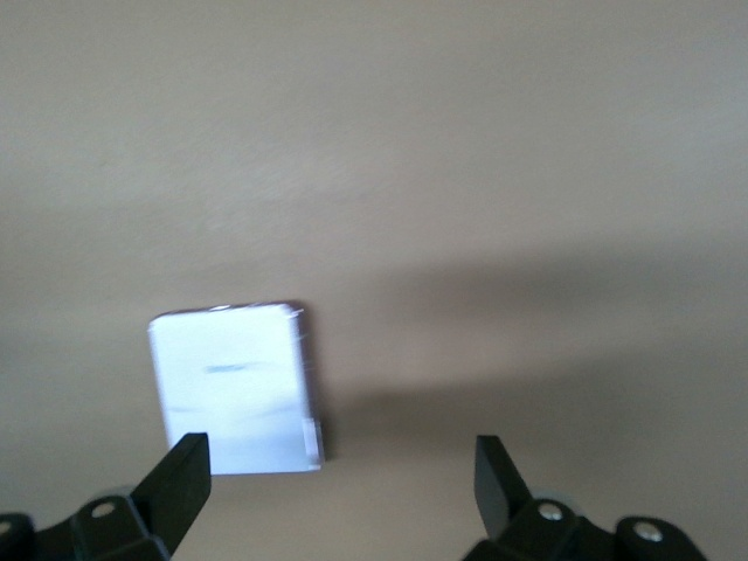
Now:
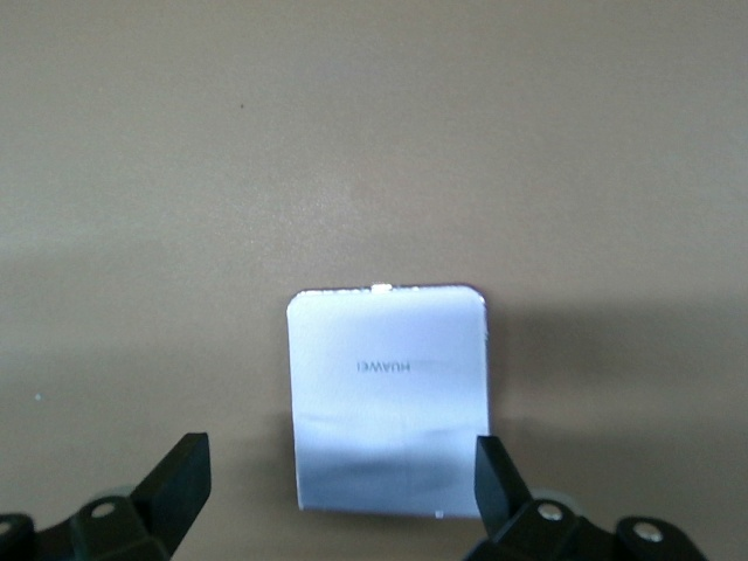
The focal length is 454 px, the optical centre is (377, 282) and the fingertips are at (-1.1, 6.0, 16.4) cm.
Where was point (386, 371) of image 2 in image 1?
[226, 372]
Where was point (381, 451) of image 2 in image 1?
[229, 430]
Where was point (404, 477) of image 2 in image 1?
[252, 447]
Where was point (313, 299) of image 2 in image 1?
[167, 321]
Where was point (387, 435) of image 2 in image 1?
[231, 418]
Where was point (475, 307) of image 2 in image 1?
[286, 320]
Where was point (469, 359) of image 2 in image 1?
[285, 359]
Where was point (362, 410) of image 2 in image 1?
[212, 402]
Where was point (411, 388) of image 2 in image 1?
[245, 383]
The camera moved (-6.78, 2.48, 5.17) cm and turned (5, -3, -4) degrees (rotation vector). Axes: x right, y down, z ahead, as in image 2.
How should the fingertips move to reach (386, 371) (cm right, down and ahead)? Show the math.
In image 1: (226, 372)
Lens distortion: small
Without the rotation = (226, 372) rotated by (-5, 3, 4) degrees = (242, 402)
Disparity in x = 242 - 386 = -144 px
Pixels from centre = 242 - 377 = -135 px
Depth = (focal length · move right - pixels from centre · move ahead) / disparity = (454 · (-6.78) - (-135) · 5.17) / (-144) = (-3078.12 - (-697.95)) / (-144) = -2380.17 / (-144) = 16.5 cm
Right of the camera = (x - centre x) · depth / focal length = (386 - 377) · 16.5 / 454 = 0.3 cm
Down from the camera = (y - centre y) · depth / focal length = (371 - 282) · 16.5 / 454 = 3.2 cm
From the fingertips = (right, down, depth) - fingertips = (0.3, 3.2, 16.5) - (-1.1, 6.0, 16.4) = (1.4, -2.8, 0.1) cm
Is that point where the fingertips would close? no
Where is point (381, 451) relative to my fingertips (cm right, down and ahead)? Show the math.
In image 1: (229, 430)
Lens distortion: small
Without the rotation = (229, 430) rotated by (-5, 3, 4) degrees = (239, 462)
Disparity in x = 239 - 381 = -142 px
Pixels from centre = 239 - 377 = -138 px
Depth = (focal length · move right - pixels from centre · move ahead) / disparity = (454 · (-6.78) - (-138) · 5.17) / (-142) = (-3078.12 - (-713.46)) / (-142) = -2364.66 / (-142) = 16.7 cm
Right of the camera = (x - centre x) · depth / focal length = (381 - 377) · 16.7 / 454 = 0.1 cm
Down from the camera = (y - centre y) · depth / focal length = (451 - 282) · 16.7 / 454 = 6.2 cm
From the fingertips = (right, down, depth) - fingertips = (0.1, 6.2, 16.7) - (-1.1, 6.0, 16.4) = (1.2, 0.2, 0.3) cm
Is that point where the fingertips would close? yes
